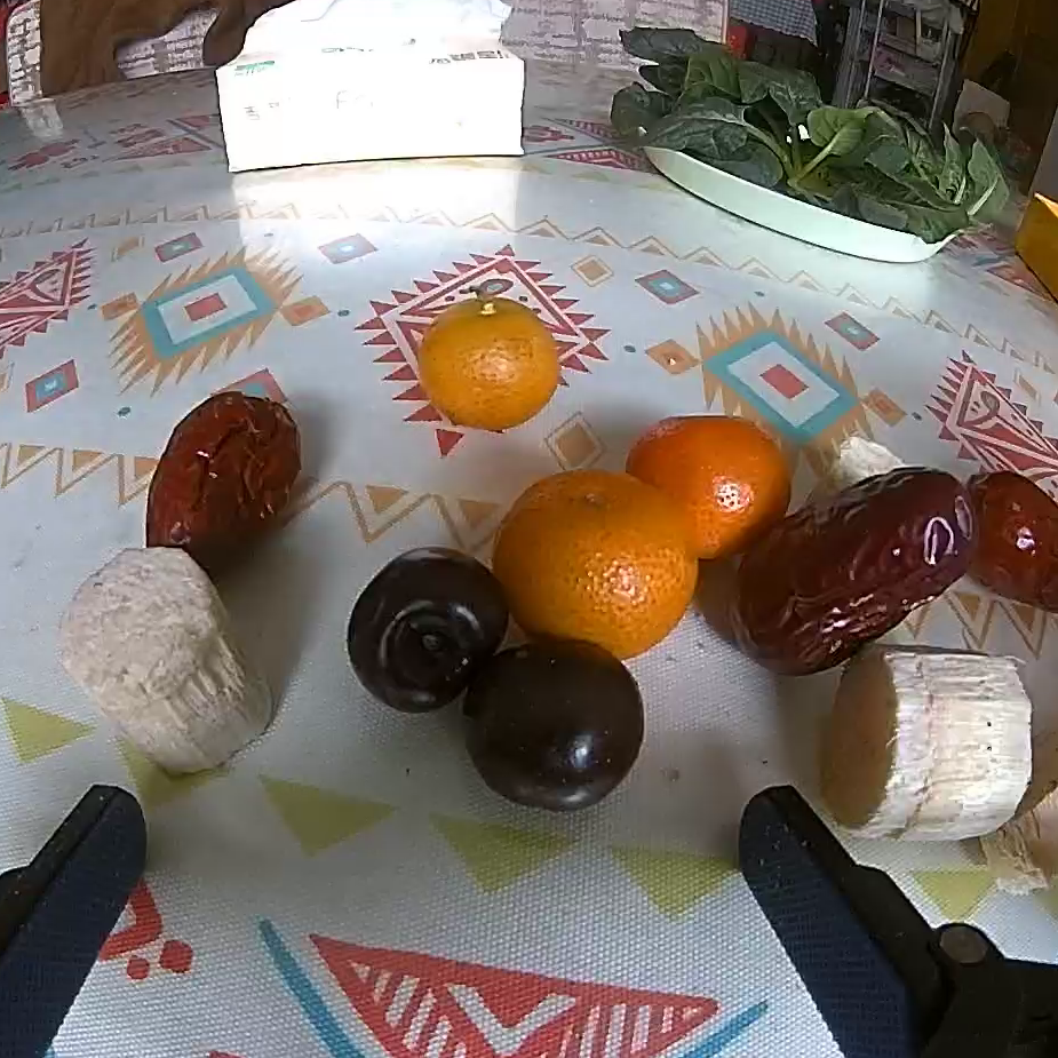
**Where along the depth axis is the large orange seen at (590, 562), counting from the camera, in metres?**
0.112 m

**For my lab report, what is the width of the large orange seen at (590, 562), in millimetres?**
35 mm

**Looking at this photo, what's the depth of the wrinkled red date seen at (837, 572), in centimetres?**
10.4 cm

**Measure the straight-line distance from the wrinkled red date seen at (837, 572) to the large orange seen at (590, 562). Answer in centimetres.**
4.2 cm

